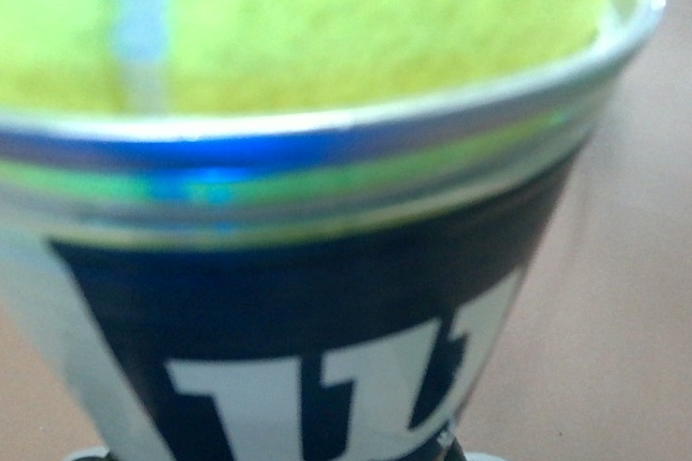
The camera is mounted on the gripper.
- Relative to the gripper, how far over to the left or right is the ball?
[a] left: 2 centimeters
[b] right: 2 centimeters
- a
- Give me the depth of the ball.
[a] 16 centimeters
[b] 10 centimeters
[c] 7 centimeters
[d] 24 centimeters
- c
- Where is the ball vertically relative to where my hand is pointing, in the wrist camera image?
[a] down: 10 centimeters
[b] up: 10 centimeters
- b
